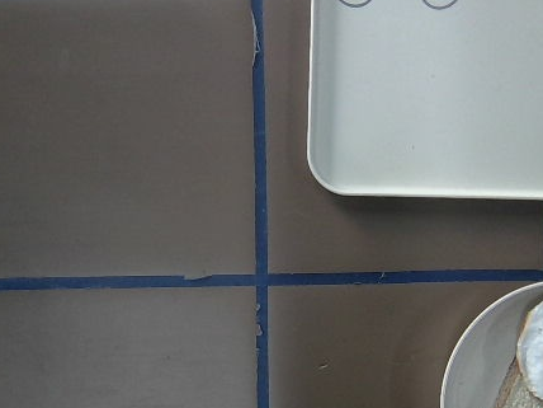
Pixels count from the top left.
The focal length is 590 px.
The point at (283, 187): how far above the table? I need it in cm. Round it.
0 centimetres
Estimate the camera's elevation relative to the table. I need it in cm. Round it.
49 centimetres
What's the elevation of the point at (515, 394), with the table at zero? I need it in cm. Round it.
2 centimetres
